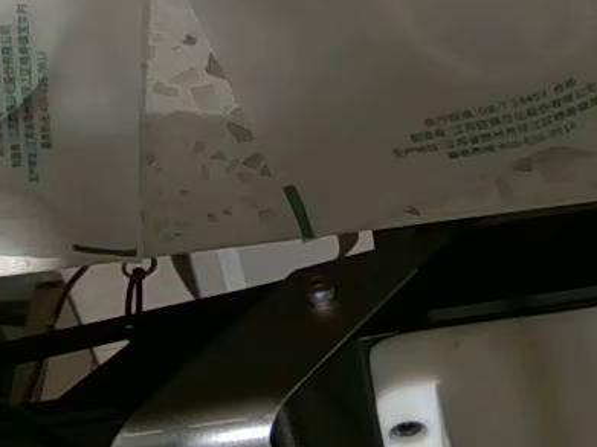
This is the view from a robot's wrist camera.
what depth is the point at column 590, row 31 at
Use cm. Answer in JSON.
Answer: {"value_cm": 12.9}
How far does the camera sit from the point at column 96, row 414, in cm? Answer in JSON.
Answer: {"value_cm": 30.9}
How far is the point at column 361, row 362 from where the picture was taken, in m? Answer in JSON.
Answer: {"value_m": 0.323}
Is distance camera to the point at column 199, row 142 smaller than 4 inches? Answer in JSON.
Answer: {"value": false}
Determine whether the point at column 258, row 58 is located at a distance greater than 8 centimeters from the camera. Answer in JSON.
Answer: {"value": true}
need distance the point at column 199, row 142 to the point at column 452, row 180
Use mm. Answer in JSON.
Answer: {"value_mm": 37}
